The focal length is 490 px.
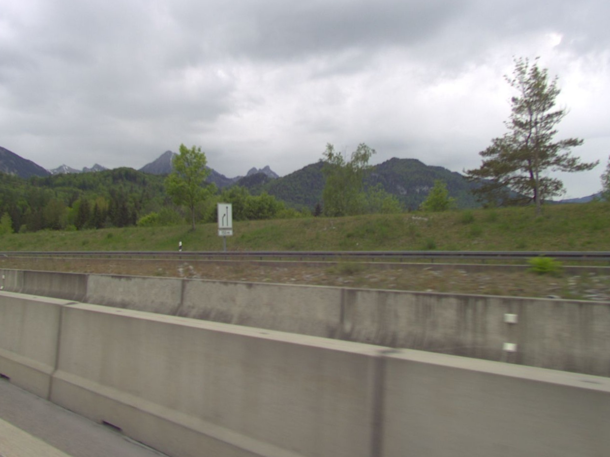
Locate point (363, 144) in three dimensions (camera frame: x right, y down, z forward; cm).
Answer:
(447, -629, 3866)

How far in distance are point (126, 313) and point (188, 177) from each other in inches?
1185

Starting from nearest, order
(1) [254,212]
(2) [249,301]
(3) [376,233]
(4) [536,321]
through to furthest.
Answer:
(4) [536,321]
(2) [249,301]
(3) [376,233]
(1) [254,212]

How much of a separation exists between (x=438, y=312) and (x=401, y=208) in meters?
31.4

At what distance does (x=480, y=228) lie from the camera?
25.7 meters

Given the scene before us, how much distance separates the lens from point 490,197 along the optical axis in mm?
32249

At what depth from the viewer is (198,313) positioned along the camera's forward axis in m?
8.63

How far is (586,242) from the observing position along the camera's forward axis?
852 inches

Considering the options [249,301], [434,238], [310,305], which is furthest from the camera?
[434,238]

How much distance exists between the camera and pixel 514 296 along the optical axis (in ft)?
18.6

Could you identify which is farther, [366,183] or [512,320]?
[366,183]

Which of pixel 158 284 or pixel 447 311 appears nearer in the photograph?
pixel 447 311

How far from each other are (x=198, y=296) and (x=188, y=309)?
33cm

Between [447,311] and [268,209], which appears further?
[268,209]

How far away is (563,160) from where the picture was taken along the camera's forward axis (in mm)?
30237

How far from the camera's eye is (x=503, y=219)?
85.8 feet

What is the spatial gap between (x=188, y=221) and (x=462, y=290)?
148 ft

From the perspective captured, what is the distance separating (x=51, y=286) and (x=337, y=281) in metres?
8.33

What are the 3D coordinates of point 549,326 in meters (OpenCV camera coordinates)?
(2.60, 1.02, 5.45)

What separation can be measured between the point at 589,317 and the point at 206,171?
37400 millimetres

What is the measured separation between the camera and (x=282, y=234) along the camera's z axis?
33.6 m

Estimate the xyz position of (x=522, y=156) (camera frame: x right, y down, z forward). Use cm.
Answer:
(1269, -410, 3005)

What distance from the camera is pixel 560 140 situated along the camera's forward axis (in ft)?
101
